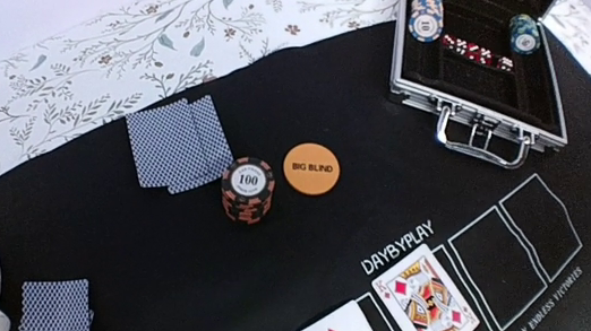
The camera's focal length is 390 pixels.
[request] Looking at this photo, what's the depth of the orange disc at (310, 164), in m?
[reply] 0.33 meters
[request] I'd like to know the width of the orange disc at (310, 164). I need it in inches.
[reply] 2 inches
